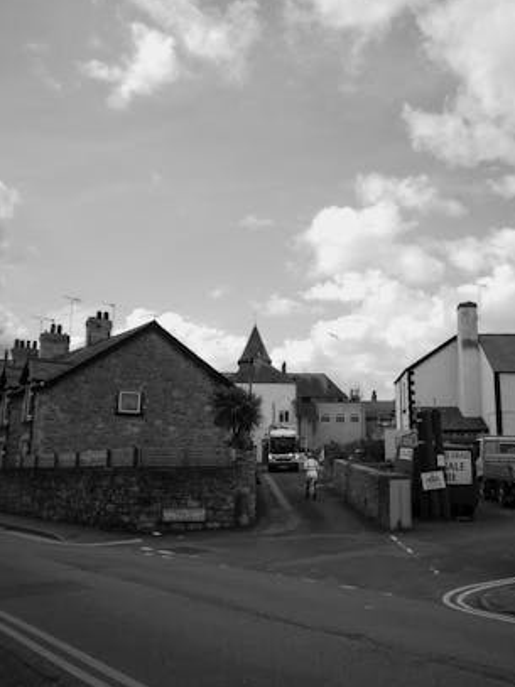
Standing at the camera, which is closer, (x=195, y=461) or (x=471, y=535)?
(x=471, y=535)

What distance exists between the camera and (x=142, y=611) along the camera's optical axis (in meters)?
10.8

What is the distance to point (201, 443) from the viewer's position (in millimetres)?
41905

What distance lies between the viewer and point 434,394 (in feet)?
179

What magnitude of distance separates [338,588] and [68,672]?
7032 millimetres

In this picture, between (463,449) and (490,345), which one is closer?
(463,449)

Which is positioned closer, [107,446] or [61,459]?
[61,459]

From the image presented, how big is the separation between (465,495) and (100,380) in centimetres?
2018

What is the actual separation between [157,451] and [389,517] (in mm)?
7992

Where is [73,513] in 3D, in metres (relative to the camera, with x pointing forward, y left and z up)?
(29.06, 6.64, -6.17)

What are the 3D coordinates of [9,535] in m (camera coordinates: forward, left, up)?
(24.90, 7.63, -5.93)

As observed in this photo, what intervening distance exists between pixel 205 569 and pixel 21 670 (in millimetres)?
8392

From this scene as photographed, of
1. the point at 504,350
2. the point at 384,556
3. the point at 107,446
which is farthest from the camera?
the point at 504,350

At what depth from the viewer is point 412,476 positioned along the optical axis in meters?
27.0

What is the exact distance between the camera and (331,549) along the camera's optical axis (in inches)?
780

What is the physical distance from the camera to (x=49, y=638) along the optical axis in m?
9.20

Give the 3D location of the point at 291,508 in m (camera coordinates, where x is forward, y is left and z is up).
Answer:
(30.07, -1.32, -6.31)

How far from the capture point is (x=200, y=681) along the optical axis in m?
7.20

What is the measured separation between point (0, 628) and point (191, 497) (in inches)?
655

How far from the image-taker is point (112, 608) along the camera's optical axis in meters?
11.1

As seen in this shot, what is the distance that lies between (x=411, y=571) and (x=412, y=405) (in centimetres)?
3908

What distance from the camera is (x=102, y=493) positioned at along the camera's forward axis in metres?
27.3

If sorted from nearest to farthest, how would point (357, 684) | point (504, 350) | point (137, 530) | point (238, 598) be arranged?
point (357, 684) → point (238, 598) → point (137, 530) → point (504, 350)
